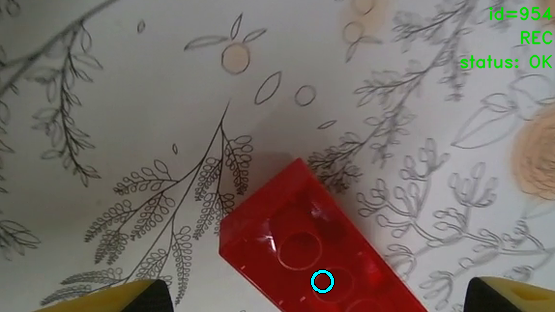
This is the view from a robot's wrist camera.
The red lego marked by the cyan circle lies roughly 1.4 cm from the fingertips.
